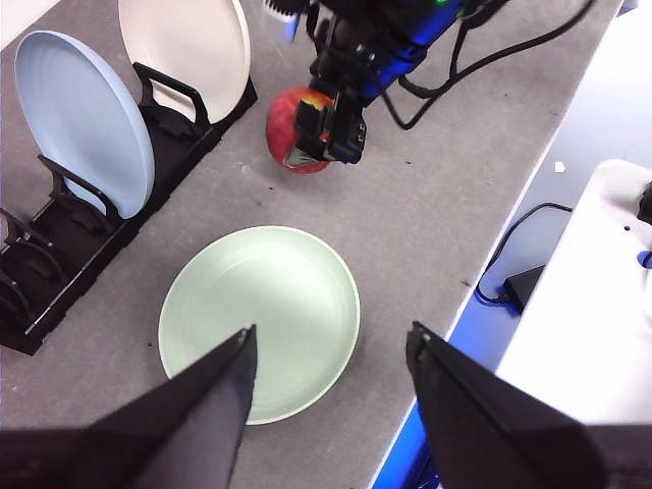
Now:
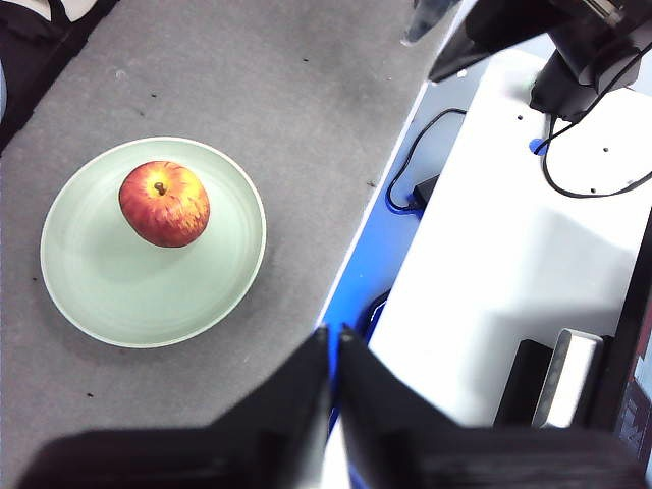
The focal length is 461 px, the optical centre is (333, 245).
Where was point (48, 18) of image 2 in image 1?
[192, 120]
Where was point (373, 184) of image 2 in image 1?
[468, 283]
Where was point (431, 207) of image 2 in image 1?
[529, 312]
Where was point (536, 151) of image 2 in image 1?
[644, 263]
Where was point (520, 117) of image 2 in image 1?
[627, 228]
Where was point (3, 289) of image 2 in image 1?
[122, 351]
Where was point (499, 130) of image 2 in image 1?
[604, 240]
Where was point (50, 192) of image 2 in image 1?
[174, 266]
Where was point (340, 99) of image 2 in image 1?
[439, 199]
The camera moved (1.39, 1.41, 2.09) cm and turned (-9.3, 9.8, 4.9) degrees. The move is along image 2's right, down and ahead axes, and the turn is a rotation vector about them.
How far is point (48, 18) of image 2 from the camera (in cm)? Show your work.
In image 1: (192, 120)
Lens distortion: small
Without the rotation = (192, 120) rotated by (9.3, -9.8, -4.9) degrees = (73, 40)
Shift in x = 73 − 48 = 25 px
Pixels from centre = 73 − 333 = -260 px
Depth = (focal length × move right − pixels from centre × move ahead) / shift = (461 × 1.39 − (-260) × 2.09) / 25 = (640.79 − (-543.4)) / 25 = 1184.19 / 25 = 47.4 cm
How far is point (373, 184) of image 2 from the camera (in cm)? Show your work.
In image 1: (468, 283)
Lens distortion: small
Without the rotation = (468, 283) rotated by (9.3, -9.8, -4.9) degrees = (385, 200)
Shift in y = 200 − 184 = 16 px
Pixels from centre = 200 − 245 = -45 px
Depth = (focal length × move down − pixels from centre × move ahead) / shift = (461 × 1.41 − (-45) × 2.09) / 16 = (650.01 − (-94.05)) / 16 = 744.06 / 16 = 46.5 cm
